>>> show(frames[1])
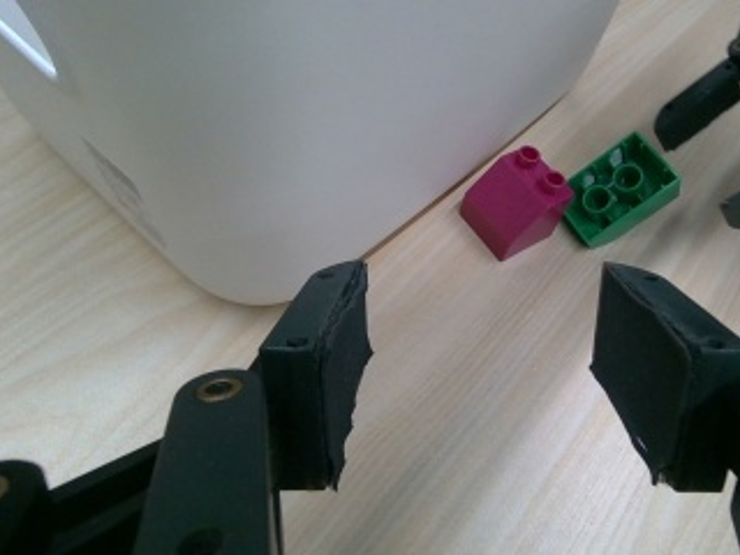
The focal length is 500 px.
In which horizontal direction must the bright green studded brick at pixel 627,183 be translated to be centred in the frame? left
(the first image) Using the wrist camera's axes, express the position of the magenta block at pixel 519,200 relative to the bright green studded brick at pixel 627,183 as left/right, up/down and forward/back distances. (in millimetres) left: 55 millimetres; down: 12 millimetres; back: 27 millimetres
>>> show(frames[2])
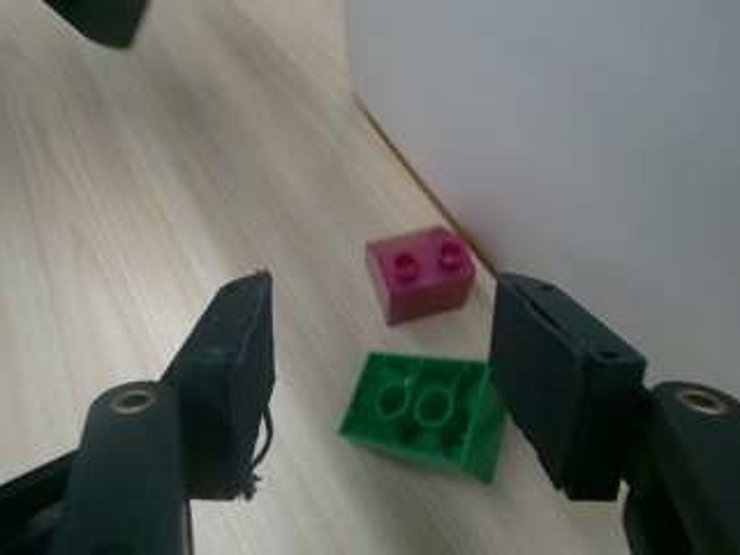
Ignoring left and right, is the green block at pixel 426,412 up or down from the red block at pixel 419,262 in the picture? down
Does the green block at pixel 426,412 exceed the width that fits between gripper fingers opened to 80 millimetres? nope
